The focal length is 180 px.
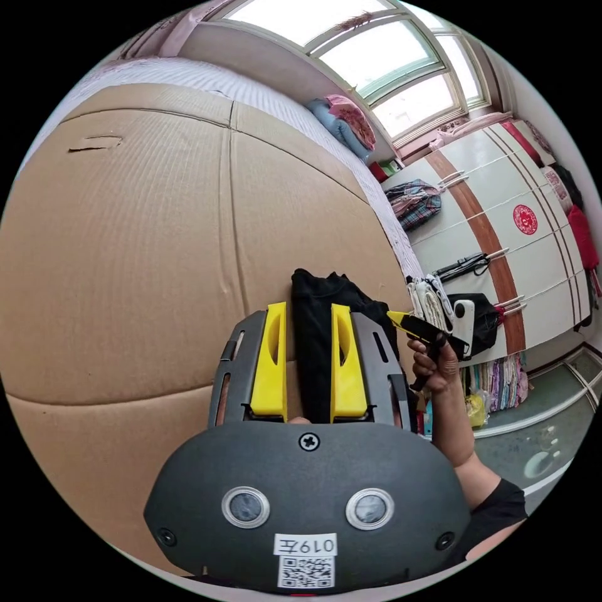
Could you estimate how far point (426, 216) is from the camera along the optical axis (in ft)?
9.998

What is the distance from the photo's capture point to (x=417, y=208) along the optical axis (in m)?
3.111

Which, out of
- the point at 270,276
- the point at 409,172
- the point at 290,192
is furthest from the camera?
the point at 409,172

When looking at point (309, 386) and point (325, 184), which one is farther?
point (325, 184)

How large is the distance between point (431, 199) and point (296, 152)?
12.651 ft

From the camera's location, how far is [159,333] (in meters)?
0.250

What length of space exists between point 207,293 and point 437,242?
4586 millimetres

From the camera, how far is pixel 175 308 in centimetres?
28.2

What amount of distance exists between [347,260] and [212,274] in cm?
60.7

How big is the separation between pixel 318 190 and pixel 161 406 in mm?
1056

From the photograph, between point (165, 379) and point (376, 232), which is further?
point (376, 232)

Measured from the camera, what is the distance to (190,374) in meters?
0.267

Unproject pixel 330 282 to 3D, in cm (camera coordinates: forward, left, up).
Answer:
(59.4, -9.2, 8.8)

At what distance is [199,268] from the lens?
33.4cm

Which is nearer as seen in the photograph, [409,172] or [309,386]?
[309,386]

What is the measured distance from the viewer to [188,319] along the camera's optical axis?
294 mm

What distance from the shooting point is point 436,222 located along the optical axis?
3.123 metres

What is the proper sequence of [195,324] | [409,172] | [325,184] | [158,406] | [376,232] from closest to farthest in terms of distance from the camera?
[158,406], [195,324], [325,184], [376,232], [409,172]

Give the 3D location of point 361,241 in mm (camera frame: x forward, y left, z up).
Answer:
(977, -344, 399)

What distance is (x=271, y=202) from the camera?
1.823 ft

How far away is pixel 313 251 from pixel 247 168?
41.6 centimetres

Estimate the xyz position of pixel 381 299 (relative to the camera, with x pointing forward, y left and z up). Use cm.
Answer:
(91.3, -42.6, 4.8)

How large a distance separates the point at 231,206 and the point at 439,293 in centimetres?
179.8
